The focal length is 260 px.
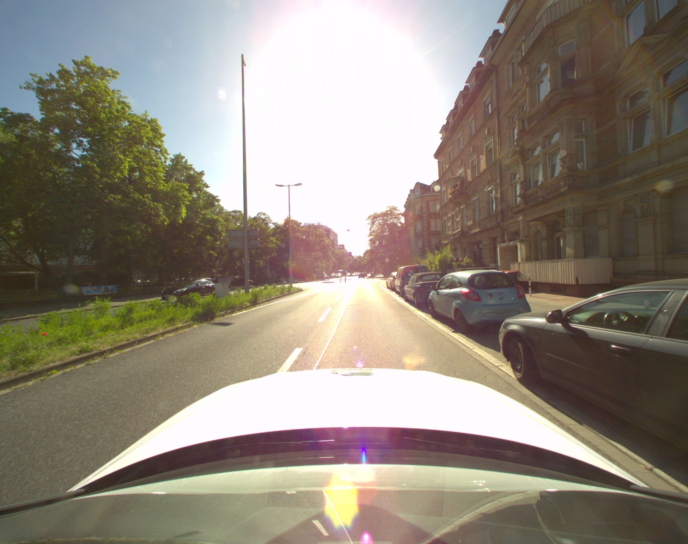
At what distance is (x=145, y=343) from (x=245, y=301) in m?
5.50

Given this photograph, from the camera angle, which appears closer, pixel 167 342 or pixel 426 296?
pixel 167 342

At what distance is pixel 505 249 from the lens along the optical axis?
17.8 m

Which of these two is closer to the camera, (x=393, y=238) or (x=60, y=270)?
(x=60, y=270)

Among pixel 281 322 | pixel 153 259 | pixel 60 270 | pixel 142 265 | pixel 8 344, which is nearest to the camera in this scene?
pixel 8 344

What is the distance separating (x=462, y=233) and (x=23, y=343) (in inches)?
1015

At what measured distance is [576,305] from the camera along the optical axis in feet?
9.06

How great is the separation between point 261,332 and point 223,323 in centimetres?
208

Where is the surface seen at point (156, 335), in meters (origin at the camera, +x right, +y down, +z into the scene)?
(-4.61, 1.54, 6.18)

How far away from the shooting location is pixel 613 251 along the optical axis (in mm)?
10248

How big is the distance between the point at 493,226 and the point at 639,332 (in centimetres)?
1898

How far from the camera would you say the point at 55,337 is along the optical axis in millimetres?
5280

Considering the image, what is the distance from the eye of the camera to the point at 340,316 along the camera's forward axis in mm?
8961

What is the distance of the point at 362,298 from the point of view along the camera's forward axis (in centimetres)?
1523

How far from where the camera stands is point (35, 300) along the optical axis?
16.3 metres

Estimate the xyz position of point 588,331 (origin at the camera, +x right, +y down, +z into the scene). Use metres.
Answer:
(2.43, 0.62, 2.61)

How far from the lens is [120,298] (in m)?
21.1

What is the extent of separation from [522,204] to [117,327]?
17556 mm

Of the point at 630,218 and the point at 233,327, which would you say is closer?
the point at 233,327

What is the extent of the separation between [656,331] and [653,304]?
8.8 inches

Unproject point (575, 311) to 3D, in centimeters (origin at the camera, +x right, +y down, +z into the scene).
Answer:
(252, 45, 286)

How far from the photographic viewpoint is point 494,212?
767 inches

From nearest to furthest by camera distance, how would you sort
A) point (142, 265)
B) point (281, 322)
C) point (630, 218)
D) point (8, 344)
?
point (8, 344) → point (281, 322) → point (630, 218) → point (142, 265)
